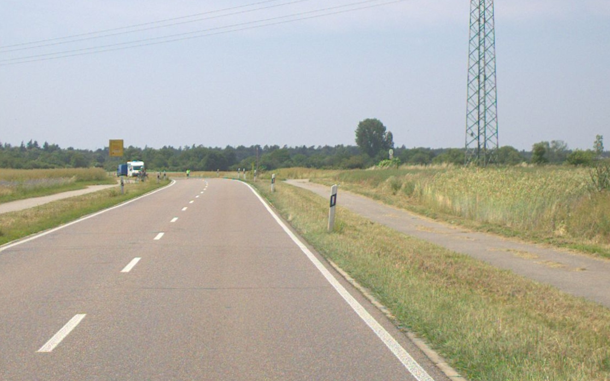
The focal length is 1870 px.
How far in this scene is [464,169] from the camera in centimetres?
7608

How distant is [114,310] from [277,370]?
5630 millimetres

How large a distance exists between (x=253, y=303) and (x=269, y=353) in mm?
5186

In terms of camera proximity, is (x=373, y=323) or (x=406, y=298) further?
(x=406, y=298)

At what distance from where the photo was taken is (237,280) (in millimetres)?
24661

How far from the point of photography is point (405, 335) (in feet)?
55.2

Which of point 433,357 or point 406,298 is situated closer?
point 433,357

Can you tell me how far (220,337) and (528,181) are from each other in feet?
145

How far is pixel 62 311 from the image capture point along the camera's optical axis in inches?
749

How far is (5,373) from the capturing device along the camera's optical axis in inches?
530

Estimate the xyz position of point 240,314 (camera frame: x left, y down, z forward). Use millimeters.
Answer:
(655, 1254, 19096)

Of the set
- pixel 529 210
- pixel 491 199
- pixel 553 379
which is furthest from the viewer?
pixel 491 199

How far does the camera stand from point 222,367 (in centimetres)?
1406

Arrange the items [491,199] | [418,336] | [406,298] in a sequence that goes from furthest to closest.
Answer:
[491,199] → [406,298] → [418,336]

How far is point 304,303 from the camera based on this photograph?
67.0 ft

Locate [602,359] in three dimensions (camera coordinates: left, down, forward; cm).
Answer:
(-234, 133, 1486)

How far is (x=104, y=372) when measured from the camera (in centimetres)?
1358

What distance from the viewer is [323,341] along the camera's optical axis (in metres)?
16.3

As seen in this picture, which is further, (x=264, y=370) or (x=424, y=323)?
(x=424, y=323)

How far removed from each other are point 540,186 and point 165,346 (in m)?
41.0

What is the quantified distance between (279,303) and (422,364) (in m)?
5.96

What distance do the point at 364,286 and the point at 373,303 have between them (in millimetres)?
2854

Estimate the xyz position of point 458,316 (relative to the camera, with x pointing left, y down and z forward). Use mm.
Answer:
(-1488, 1220, 18233)
